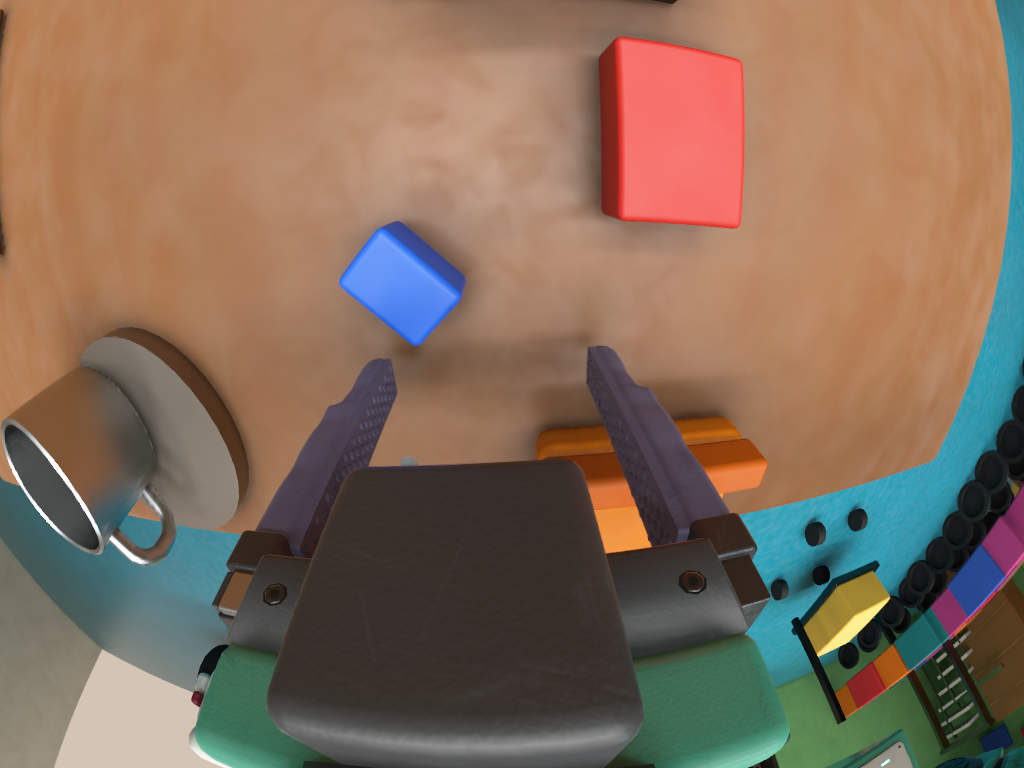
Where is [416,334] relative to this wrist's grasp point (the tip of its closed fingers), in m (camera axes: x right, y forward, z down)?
(-0.026, -0.021, -0.012)

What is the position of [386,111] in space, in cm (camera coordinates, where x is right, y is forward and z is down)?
(-5.0, 13.2, -10.8)

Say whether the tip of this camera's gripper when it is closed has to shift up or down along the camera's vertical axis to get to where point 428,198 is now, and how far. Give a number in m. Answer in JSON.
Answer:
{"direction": "up", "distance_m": 0.069}

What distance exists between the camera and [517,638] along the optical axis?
29mm

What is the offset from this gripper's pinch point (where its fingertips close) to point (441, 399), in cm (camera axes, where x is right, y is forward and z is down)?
(-2.5, 2.6, 1.3)

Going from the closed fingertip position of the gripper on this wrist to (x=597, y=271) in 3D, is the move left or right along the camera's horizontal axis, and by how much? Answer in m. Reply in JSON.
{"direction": "right", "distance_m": 0.046}

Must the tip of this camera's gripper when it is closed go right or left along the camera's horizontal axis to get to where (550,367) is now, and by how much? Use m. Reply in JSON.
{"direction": "right", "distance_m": 0.027}

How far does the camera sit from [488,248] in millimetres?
162

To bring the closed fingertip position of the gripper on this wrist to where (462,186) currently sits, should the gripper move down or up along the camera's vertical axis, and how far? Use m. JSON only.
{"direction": "up", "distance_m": 0.073}

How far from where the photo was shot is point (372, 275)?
135 millimetres

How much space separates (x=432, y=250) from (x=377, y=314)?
3.5 centimetres

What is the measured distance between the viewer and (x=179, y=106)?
115 mm

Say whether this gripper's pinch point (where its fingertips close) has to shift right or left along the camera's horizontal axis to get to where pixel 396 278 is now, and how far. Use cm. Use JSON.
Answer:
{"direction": "left", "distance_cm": 3.1}

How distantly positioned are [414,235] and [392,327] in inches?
1.53

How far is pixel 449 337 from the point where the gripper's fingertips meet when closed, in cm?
2.7

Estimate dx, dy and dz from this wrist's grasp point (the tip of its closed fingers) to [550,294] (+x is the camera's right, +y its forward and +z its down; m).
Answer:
(0.026, 0.004, -0.033)

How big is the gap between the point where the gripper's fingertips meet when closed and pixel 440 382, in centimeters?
3.3

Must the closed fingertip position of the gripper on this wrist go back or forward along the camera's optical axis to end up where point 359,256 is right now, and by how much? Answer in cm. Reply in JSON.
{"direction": "back", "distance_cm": 3.6}

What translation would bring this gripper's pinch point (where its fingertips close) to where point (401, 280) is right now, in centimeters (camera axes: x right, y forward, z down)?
(-3.0, -3.1, -3.1)

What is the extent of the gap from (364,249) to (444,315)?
38 mm
